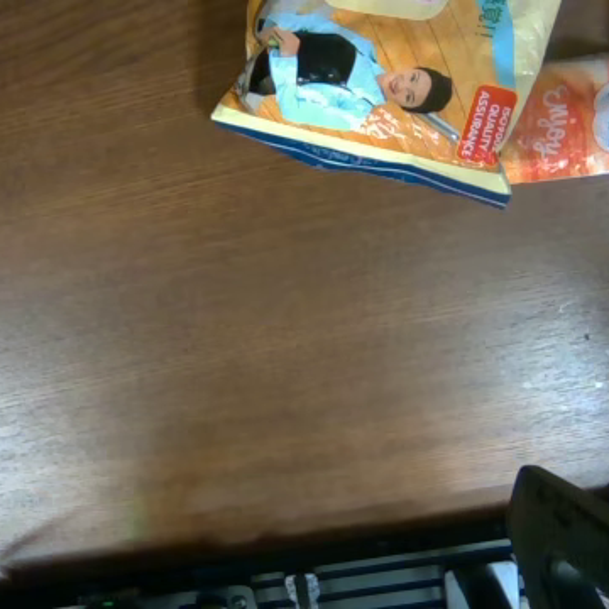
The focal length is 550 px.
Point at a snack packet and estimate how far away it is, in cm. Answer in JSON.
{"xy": [383, 87], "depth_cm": 21.6}
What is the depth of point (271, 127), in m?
0.249
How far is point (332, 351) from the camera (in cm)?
32.4
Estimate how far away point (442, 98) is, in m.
0.212
